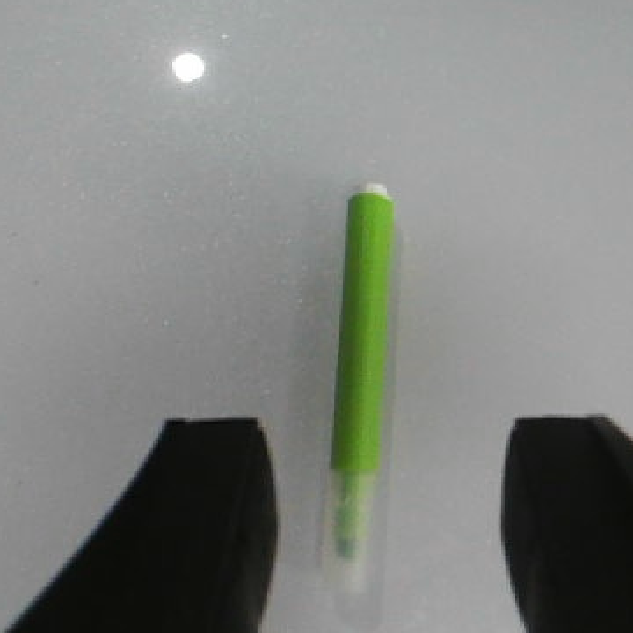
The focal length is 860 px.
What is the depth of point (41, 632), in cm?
7.5
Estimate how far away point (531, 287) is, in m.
0.305
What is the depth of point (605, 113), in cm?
32.4
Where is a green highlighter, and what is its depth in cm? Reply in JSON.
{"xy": [363, 341], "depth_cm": 29.3}
